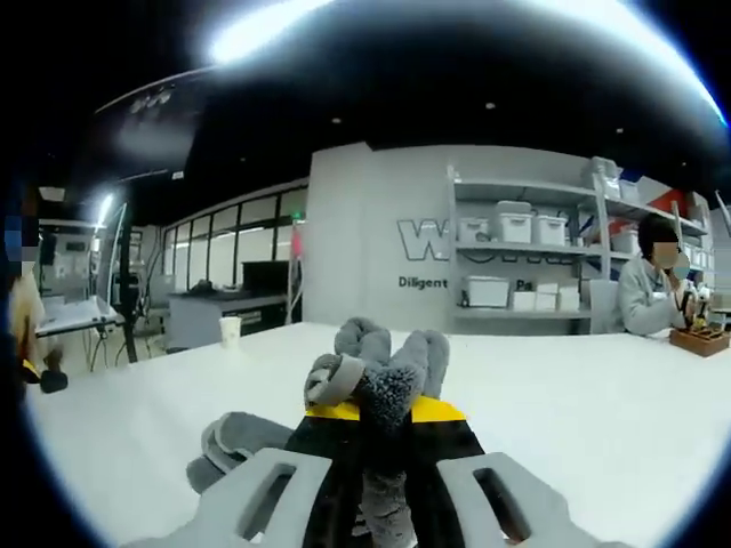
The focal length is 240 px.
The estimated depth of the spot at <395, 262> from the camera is 2.612 m.
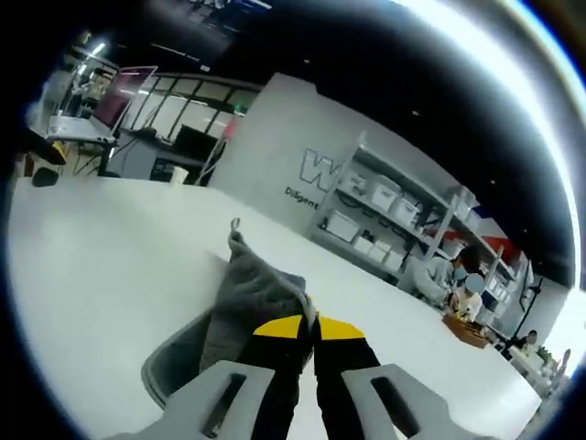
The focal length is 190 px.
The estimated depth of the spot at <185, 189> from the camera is 0.754 m.
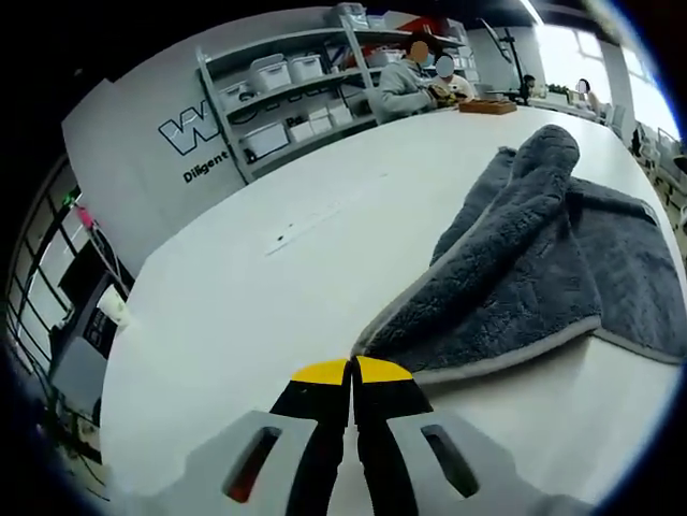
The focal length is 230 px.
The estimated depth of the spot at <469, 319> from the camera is 0.115 m.
